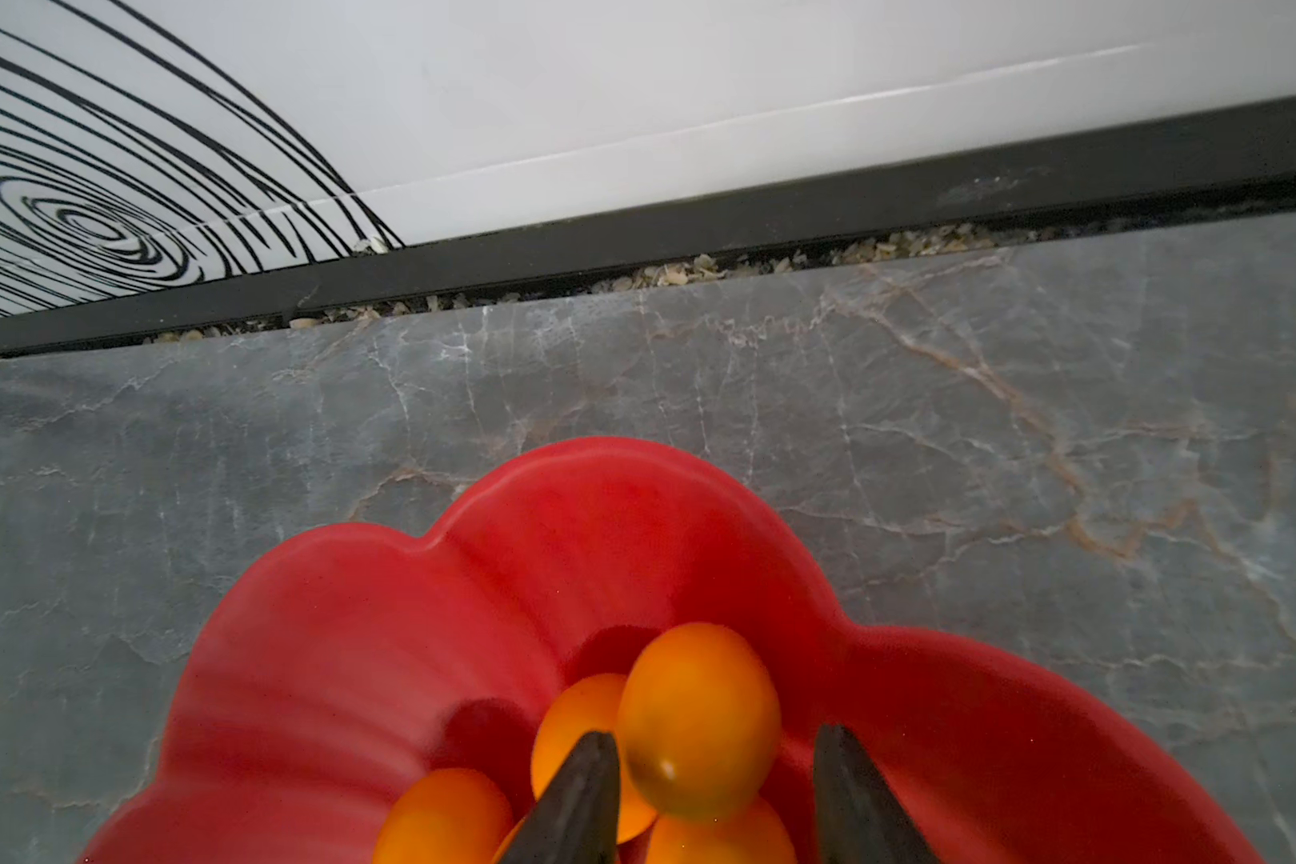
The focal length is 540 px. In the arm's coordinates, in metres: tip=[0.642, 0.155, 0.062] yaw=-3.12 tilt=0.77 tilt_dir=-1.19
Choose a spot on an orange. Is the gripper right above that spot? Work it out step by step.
Orange: pixel (698, 720)
Going straight down, the gripper lands at: (708, 754)
Offset right in the image ≈ -0.002 m
Offset up in the image ≈ 0.005 m
Image right, in the arm's axes = (cos(yaw), sin(yaw)) = (cos(-3.12), sin(-3.12)) = (-1.000, -0.022)
Image up, in the arm's axes = (-sin(yaw), cos(yaw)) = (0.022, -1.000)
Move = offset right × image right + offset up × image up = -0.002 × (-1.000, -0.022) + 0.005 × (0.022, -1.000) = (0.002, -0.005) m
Target = tip + move = (0.642, 0.155) + (0.002, -0.005) = (0.644, 0.150) m
Distance to move = √(0.002² + (-0.005)²) = 0.005 m
Lined up (within 0.02 m)? 0.005 < 0.02, so yes
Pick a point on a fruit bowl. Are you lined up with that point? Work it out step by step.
Fruit bowl: pixel (336, 636)
Going straight down, the gripper lands at: (708, 754)
Offset right in the image ≈ -0.092 m
Offset up in the image ≈ 0.017 m
Image right, in the arm's axes = (cos(yaw), sin(yaw)) = (cos(-3.12), sin(-3.12)) = (-1.000, -0.022)
Image up, in the arm's axes = (-sin(yaw), cos(yaw)) = (0.022, -1.000)
Move = offset right × image right + offset up × image up = -0.092 × (-1.000, -0.022) + 0.017 × (0.022, -1.000) = (0.092, -0.015) m
Target = tip + move = (0.642, 0.155) + (0.092, -0.015) = (0.734, 0.140) m
Distance to move = √(0.092² + (-0.015)²) = 0.093 m
Lined up (within 0.02 m)? 0.093 ≥ 0.02, so no
